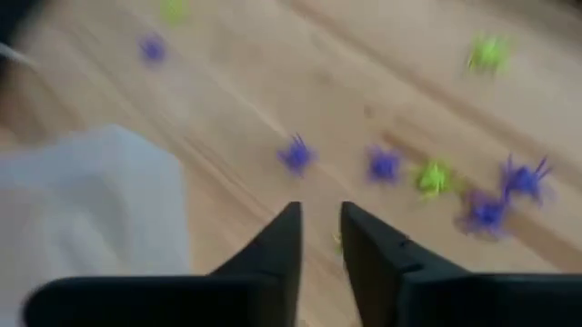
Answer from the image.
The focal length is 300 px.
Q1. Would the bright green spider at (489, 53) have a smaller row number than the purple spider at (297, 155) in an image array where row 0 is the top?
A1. Yes

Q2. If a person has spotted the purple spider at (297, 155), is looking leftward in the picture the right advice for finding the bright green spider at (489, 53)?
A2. No

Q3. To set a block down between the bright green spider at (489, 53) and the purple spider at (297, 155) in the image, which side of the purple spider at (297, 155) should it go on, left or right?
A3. Right

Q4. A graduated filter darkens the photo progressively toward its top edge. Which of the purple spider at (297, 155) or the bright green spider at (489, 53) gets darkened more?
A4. The bright green spider

